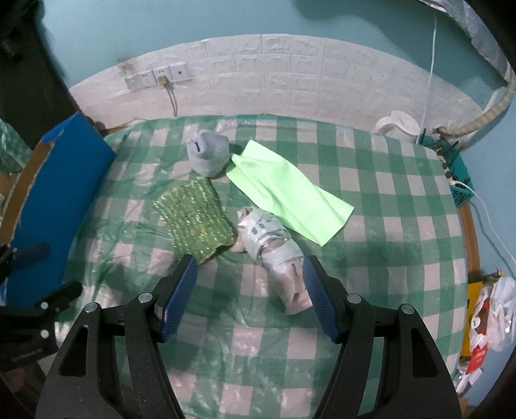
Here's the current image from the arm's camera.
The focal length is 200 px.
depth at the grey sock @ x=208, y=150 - 232 mm.
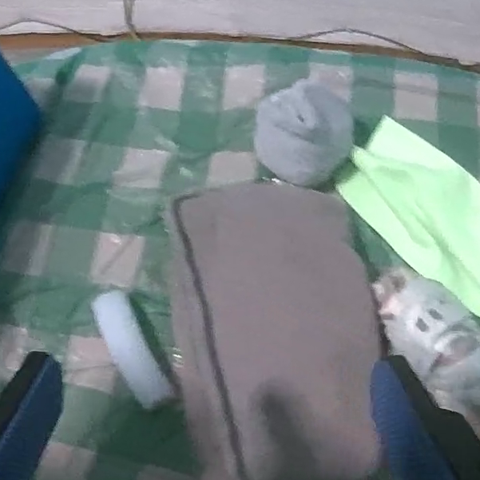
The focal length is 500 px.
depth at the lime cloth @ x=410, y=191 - 276 mm.
